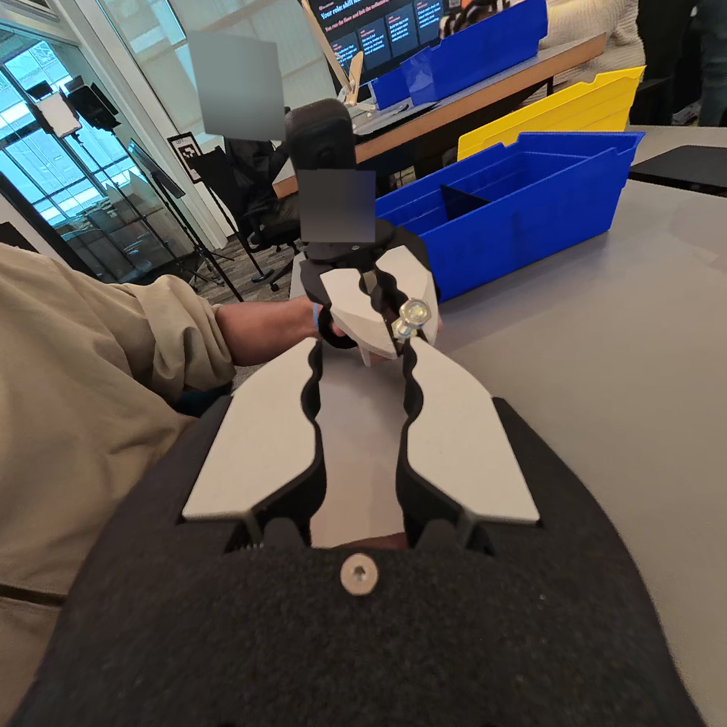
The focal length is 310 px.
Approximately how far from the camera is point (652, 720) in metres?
0.04

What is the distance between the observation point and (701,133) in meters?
0.49

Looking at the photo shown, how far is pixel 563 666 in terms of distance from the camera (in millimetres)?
40

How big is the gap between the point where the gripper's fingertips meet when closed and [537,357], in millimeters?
221

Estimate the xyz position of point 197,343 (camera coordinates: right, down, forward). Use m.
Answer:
(-0.224, -0.026, 0.412)

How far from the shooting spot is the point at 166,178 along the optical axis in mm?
1706

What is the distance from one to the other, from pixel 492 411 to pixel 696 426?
221mm

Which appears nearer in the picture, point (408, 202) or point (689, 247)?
point (689, 247)

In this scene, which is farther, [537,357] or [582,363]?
[537,357]

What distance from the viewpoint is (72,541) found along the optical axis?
0.896 feet

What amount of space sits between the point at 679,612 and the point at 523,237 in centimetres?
35.2

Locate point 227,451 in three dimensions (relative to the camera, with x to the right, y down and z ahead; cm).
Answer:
(-3.3, 2.2, 7.4)

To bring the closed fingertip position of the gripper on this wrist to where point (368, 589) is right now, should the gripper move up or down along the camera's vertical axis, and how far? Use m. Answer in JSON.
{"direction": "down", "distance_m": 0.046}

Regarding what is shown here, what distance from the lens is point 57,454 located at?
28.3 centimetres

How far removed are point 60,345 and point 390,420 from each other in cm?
34.3

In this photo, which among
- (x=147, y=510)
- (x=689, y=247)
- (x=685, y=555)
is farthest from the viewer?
(x=689, y=247)

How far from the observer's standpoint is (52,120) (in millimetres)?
2404

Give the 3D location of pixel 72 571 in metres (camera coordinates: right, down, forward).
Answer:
(-0.258, 0.184, 0.270)

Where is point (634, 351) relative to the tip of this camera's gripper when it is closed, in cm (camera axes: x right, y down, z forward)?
(23.1, -0.1, 11.6)

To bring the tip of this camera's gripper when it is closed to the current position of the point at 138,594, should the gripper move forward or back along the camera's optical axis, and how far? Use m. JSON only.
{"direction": "back", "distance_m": 0.094}

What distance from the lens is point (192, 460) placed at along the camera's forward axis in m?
0.07

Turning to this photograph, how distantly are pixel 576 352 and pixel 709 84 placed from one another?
1.85 m

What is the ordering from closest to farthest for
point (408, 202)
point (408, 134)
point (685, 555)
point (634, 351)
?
point (685, 555) < point (634, 351) < point (408, 202) < point (408, 134)

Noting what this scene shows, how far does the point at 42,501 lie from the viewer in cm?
26.5

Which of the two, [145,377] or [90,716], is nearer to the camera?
[90,716]

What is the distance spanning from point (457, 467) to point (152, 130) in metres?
5.56

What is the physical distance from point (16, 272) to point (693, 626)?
57.3 centimetres
